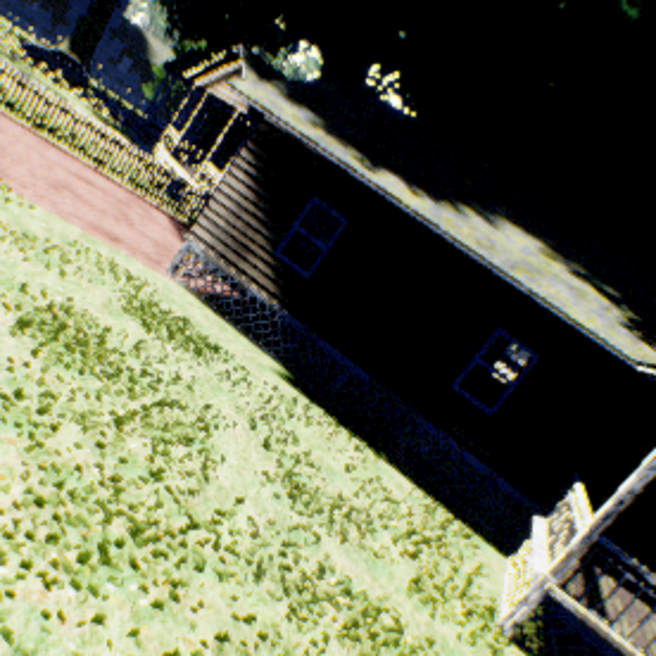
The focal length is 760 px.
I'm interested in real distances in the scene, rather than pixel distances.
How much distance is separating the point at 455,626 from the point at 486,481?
20.4ft

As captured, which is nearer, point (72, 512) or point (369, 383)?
point (72, 512)

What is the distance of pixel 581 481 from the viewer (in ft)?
52.6

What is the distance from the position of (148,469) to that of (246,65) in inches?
997

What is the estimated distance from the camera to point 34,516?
638 centimetres

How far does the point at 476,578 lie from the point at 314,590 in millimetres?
5319

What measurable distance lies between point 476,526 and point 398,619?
7214 millimetres

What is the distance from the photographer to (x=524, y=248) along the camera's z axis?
17080 mm

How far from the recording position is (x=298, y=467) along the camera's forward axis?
40.1ft

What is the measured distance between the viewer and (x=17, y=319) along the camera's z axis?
9.88 meters

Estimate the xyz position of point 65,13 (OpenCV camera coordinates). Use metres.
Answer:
(-25.63, -30.09, 72.67)

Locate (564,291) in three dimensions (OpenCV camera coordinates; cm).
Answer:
(461, -66, 1598)

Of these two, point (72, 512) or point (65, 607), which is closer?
point (65, 607)

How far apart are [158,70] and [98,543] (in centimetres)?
7219

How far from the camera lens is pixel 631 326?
53.0 ft

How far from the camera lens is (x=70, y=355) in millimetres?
10047

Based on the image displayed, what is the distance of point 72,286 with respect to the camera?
1285 cm

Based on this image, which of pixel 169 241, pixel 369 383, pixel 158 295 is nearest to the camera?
pixel 158 295

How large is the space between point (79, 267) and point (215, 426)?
4.75 metres

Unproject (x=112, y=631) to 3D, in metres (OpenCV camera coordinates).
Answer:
(-1.73, 2.44, 5.78)

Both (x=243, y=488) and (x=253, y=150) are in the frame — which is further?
(x=253, y=150)

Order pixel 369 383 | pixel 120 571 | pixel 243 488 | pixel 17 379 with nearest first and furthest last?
pixel 120 571 < pixel 17 379 < pixel 243 488 < pixel 369 383

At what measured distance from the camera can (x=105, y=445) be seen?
8.32 meters
